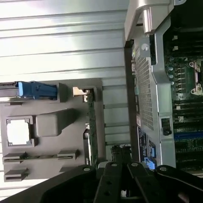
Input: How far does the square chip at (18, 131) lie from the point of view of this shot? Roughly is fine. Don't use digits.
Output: three hundred fifty millimetres
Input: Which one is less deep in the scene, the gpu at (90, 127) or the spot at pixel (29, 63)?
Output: the gpu at (90, 127)
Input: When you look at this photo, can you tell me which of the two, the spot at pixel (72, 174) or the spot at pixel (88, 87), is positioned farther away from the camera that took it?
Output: the spot at pixel (88, 87)
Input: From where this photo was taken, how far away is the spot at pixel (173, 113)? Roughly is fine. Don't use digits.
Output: three hundred twenty-nine millimetres
